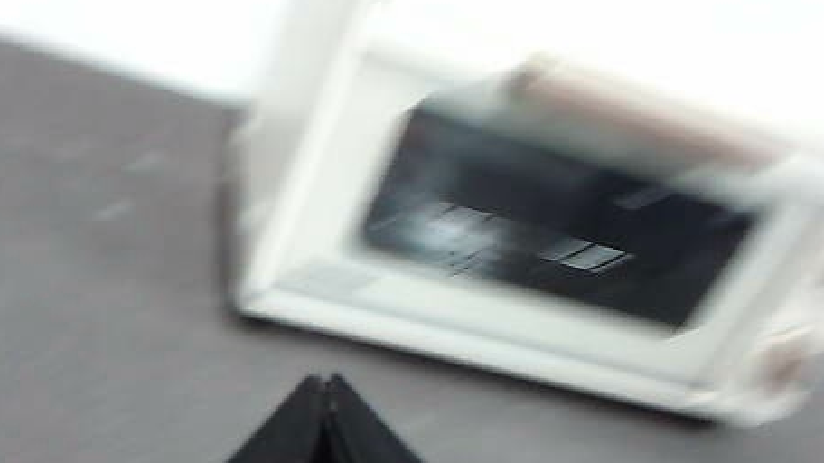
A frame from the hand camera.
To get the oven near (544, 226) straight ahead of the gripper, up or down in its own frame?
Down.
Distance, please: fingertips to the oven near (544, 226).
13.3 in.
